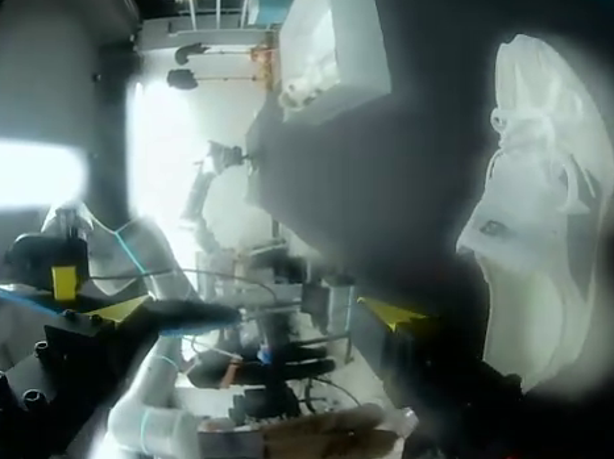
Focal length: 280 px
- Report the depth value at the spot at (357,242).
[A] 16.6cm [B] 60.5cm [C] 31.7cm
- B
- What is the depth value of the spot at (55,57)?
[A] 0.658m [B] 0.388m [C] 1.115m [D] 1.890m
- D
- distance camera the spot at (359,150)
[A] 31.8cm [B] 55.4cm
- B
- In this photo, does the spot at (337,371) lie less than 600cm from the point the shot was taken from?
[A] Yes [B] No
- A
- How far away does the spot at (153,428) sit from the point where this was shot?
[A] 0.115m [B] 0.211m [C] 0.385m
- C
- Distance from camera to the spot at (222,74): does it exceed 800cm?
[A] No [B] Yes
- A
